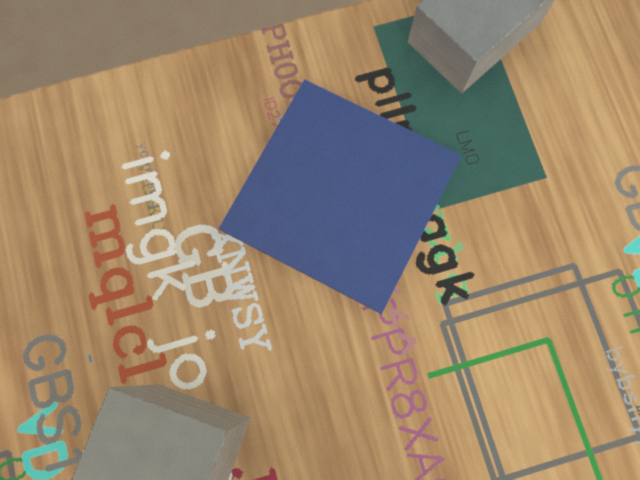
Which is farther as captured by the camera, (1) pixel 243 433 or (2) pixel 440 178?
(2) pixel 440 178

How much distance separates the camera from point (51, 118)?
27.9cm

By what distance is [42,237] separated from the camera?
26.8 centimetres

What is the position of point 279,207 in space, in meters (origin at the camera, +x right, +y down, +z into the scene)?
(-0.017, -0.014, 0.267)

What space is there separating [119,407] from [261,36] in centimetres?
17.7

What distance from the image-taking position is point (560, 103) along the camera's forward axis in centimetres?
27.9

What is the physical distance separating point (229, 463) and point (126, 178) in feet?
0.422

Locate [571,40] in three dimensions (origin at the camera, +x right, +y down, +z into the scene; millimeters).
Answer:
(115, -92, 285)

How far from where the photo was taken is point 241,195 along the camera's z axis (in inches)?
10.57

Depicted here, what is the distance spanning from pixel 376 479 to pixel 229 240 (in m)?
0.114

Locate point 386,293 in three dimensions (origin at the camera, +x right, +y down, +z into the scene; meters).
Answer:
(0.028, 0.022, 0.259)

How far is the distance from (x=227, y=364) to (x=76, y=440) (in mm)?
67

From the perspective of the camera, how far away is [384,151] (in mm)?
272

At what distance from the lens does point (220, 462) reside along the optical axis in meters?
0.200

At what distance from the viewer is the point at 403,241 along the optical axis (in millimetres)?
264

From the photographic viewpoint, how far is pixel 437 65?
279 mm

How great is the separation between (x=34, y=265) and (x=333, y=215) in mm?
129

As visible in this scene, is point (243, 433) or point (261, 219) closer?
point (243, 433)

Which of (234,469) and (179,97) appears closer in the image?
(234,469)

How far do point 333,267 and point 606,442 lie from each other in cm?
12.9

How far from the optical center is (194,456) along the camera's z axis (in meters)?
0.191
